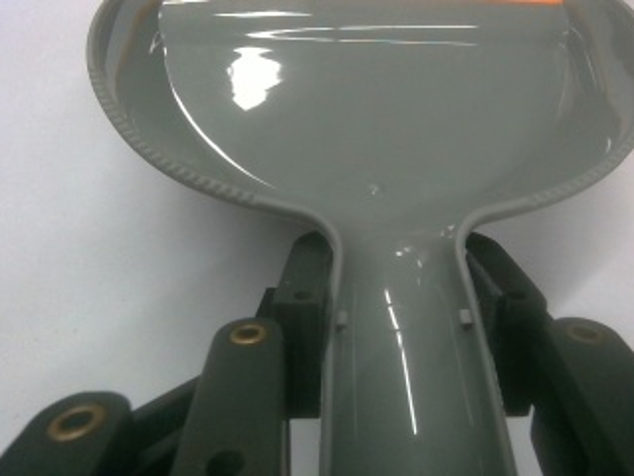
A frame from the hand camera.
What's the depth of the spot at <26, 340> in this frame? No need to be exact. 15 centimeters
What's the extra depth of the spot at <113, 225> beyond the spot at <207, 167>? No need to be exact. 4 centimeters
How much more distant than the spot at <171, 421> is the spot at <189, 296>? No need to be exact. 9 centimeters
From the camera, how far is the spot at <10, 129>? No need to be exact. 20 centimeters
